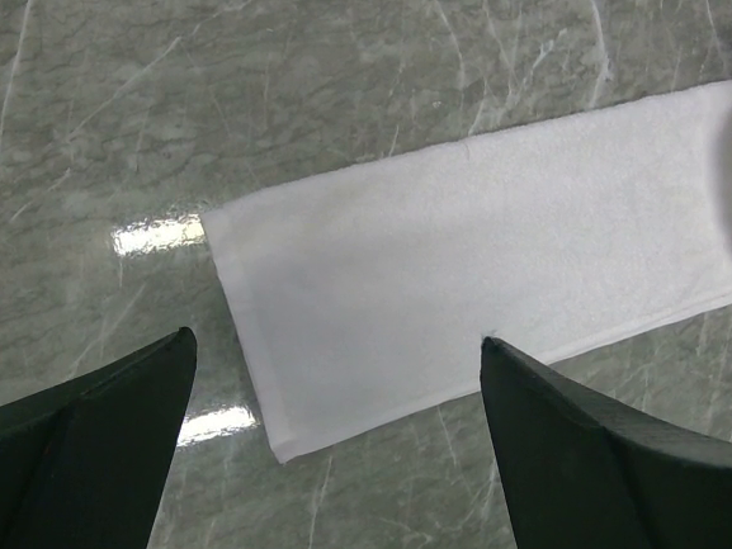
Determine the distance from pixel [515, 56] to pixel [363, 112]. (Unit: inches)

5.0 inches

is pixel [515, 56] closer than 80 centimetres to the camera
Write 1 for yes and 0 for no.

1

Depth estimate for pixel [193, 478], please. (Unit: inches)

12.6 inches

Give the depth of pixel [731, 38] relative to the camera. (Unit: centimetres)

42.3 centimetres

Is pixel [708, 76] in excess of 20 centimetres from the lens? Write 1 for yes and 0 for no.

1

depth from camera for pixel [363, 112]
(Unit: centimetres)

34.3 centimetres

